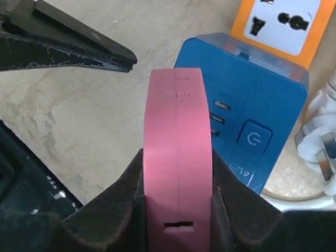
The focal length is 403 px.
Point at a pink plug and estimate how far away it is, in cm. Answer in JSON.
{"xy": [178, 118], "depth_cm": 10.2}
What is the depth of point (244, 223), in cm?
7.6
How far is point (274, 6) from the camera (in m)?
0.224
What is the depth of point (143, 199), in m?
0.092
